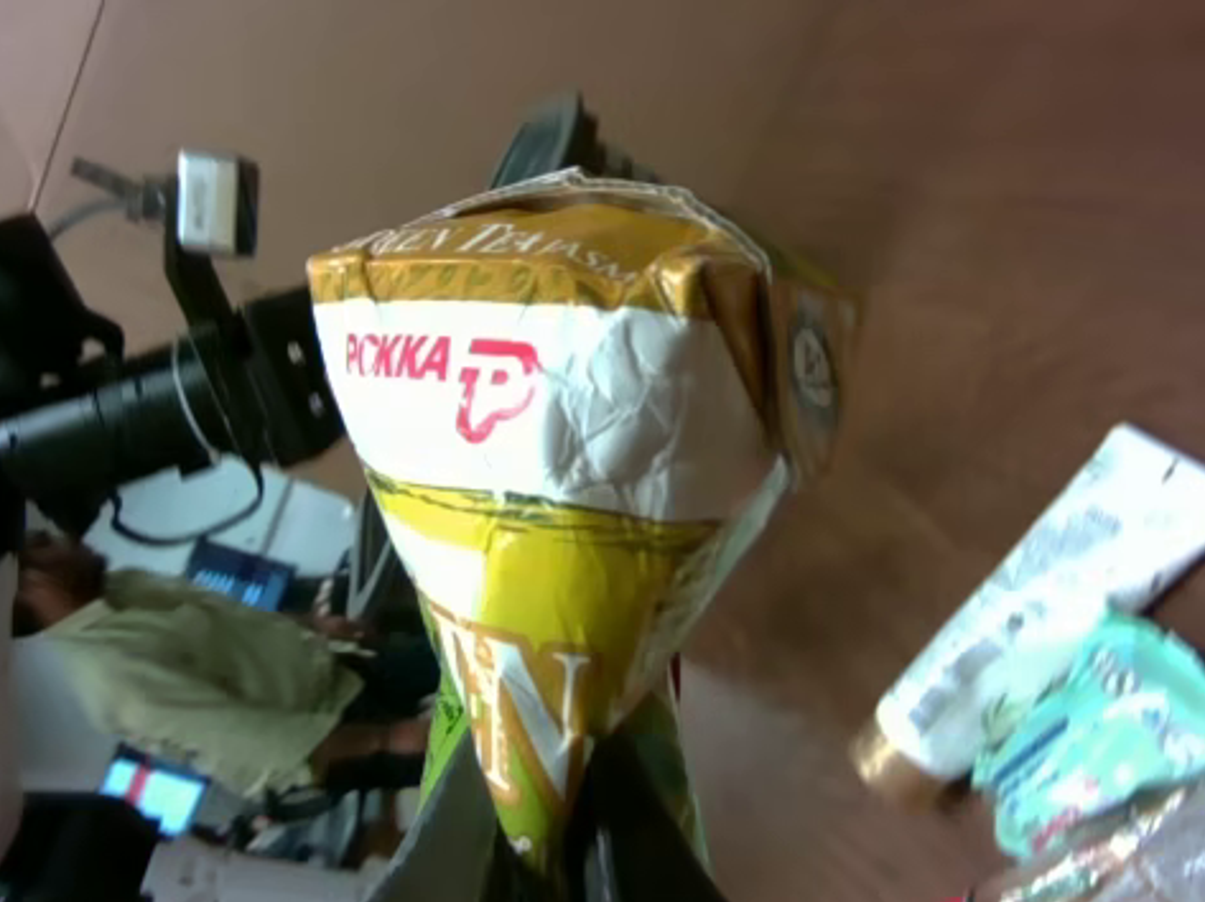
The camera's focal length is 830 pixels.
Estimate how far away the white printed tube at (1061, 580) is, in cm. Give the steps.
True span ≈ 21.4 cm
Opposite edges: (857, 763), (1196, 461)
Span in the image = √((1196 - 857)² + (763 - 461)²) = 454 px
Depth = focal length × true span / span in the image = 830 × 21.4 / 454 = 39.1 cm
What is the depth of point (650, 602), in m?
0.07
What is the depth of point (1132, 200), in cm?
46.3
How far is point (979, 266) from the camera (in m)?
0.55
